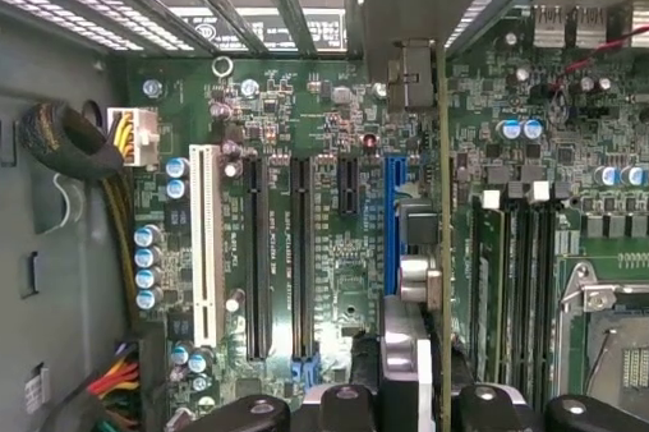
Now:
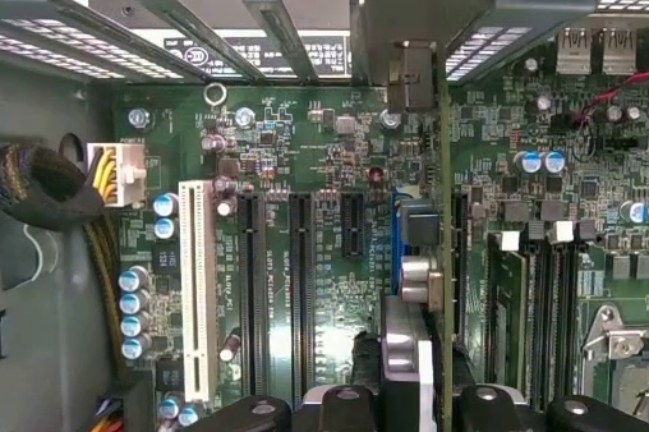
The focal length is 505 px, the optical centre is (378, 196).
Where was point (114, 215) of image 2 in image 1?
[130, 177]
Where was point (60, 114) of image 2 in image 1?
[82, 81]
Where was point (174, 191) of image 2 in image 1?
[184, 155]
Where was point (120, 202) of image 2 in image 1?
[137, 162]
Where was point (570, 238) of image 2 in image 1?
[546, 197]
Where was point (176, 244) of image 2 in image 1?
[187, 204]
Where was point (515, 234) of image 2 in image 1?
[496, 193]
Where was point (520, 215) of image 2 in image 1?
[502, 178]
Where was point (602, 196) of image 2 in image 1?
[577, 161]
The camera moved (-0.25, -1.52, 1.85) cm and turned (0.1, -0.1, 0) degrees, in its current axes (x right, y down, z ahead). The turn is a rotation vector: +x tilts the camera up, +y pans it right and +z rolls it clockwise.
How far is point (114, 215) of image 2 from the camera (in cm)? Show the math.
Same point in image 1: (130, 177)
Lens distortion: small
Without the rotation = (130, 177) rotated by (-0.1, 0.1, 0) degrees = (131, 178)
Parallax in y = 178 - 215 = -37 px
Pixels from centre = 178 - 196 = -18 px
Depth = (focal length * move down - pixels from centre * move ahead) / parallax = (505 * (-1.52) - (-18) * 1.85) / (-37) = (-767.6 - (-33.3)) / (-37) = -734.3 / (-37) = 19.8 cm
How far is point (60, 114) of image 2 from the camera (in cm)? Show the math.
Same point in image 1: (82, 81)
Lens distortion: small
Without the rotation = (82, 81) rotated by (-0.1, 0.1, 0) degrees = (83, 82)
Parallax in y = 82 - 114 = -32 px
Pixels from centre = 82 - 196 = -114 px
Depth = (focal length * move down - pixels from centre * move ahead) / parallax = (505 * (-1.52) - (-114) * 1.85) / (-32) = (-767.6 - (-210.9)) / (-32) = -556.7 / (-32) = 17.4 cm
